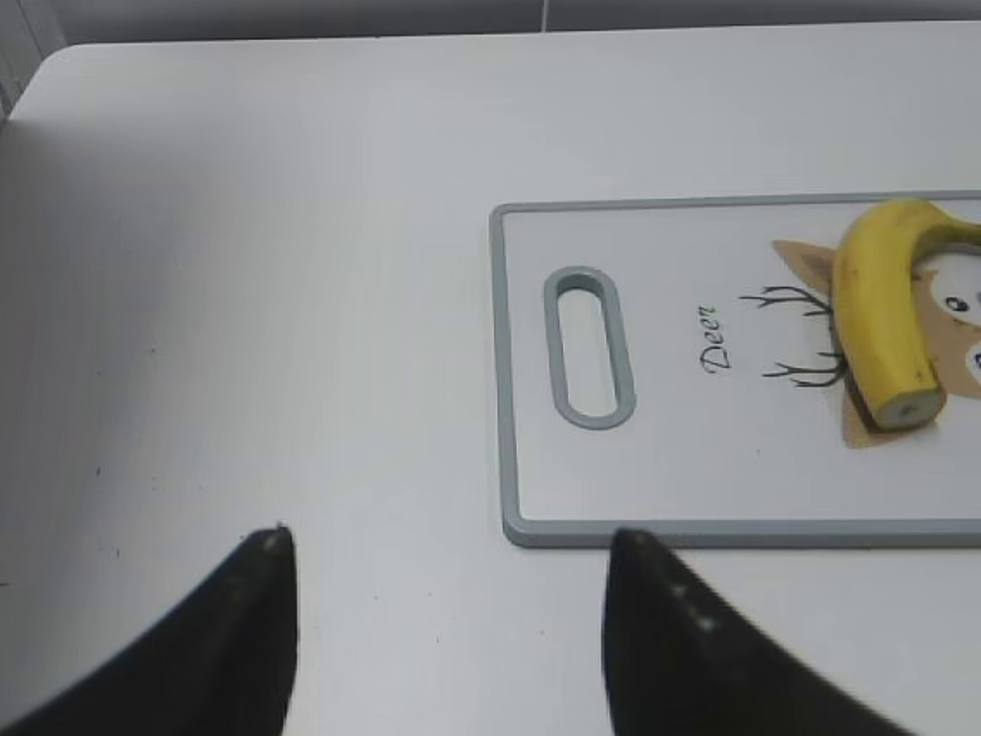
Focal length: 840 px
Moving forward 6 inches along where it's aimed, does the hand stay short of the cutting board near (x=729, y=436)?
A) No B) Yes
B
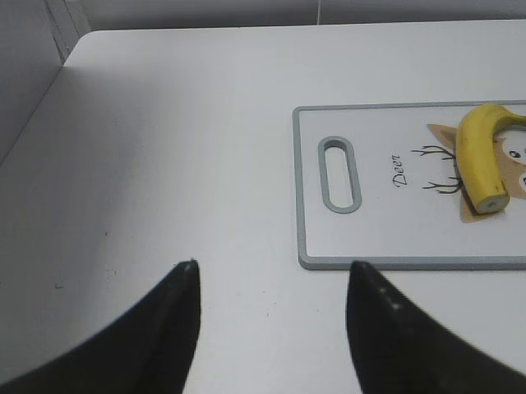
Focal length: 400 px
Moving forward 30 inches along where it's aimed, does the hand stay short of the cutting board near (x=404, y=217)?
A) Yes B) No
B
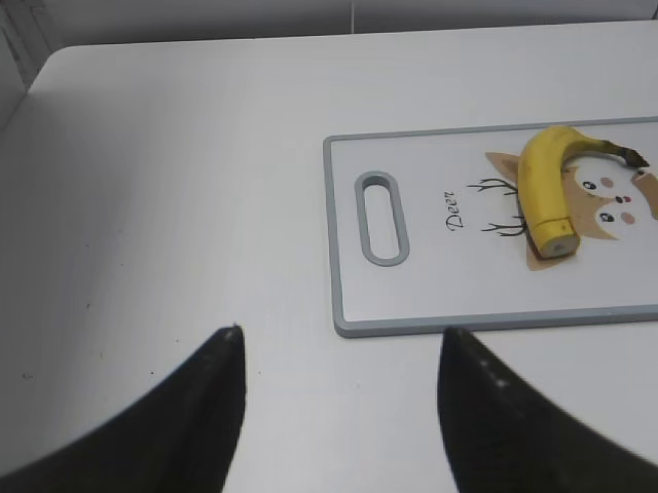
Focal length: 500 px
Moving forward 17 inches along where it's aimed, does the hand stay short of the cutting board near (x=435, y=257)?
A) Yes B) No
B
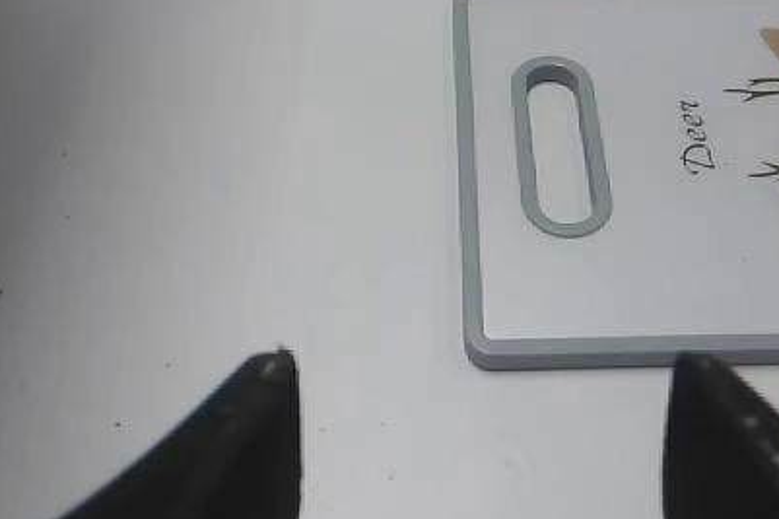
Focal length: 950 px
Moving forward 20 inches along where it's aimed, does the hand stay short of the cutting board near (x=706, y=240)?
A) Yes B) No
B
